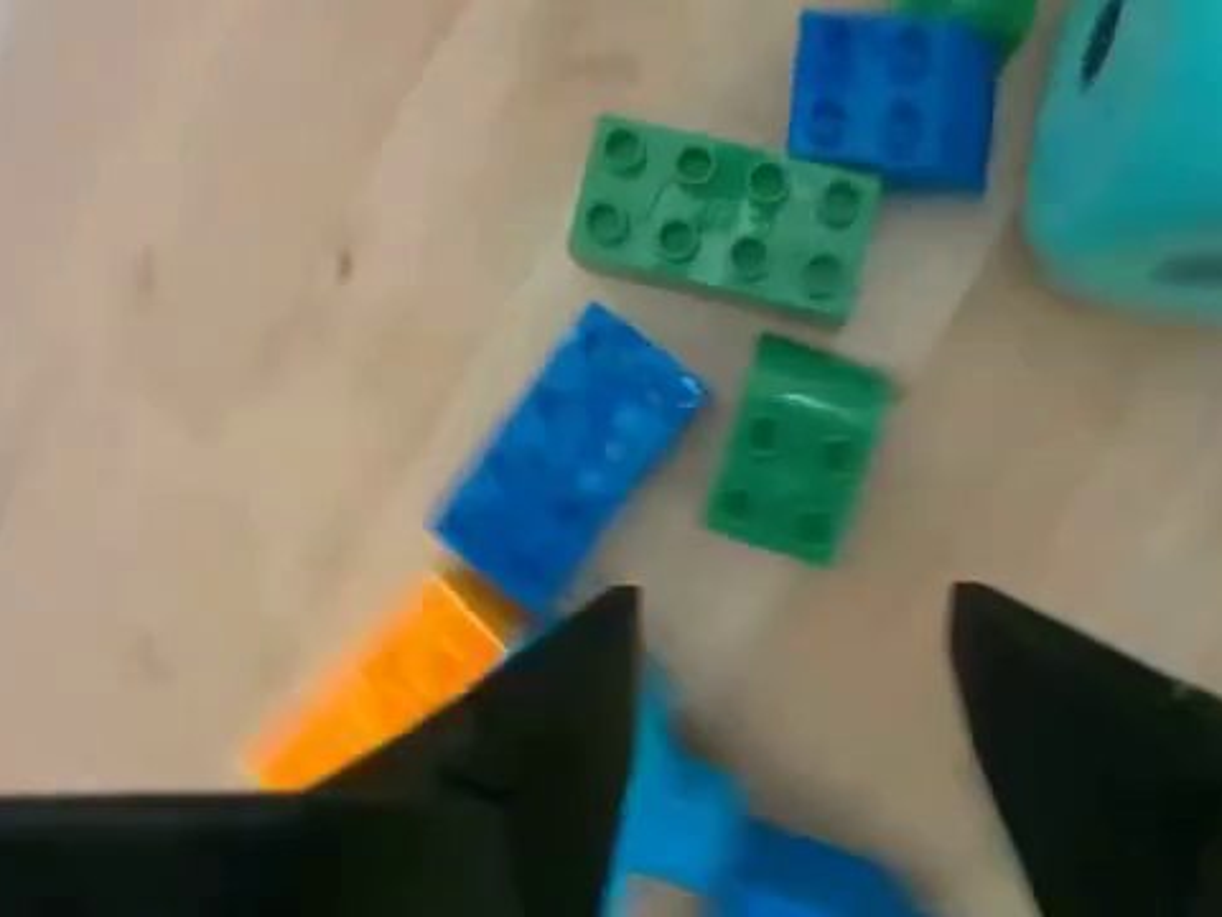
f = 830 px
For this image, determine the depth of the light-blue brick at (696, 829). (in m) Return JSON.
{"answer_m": 0.185}
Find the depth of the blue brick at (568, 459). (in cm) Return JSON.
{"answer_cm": 18.2}
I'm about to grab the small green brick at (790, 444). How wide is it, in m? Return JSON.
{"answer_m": 0.030}
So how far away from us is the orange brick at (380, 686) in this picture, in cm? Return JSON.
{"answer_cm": 18.7}
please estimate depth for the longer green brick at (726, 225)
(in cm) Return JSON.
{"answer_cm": 17.8}
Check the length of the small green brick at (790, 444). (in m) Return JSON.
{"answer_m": 0.045}
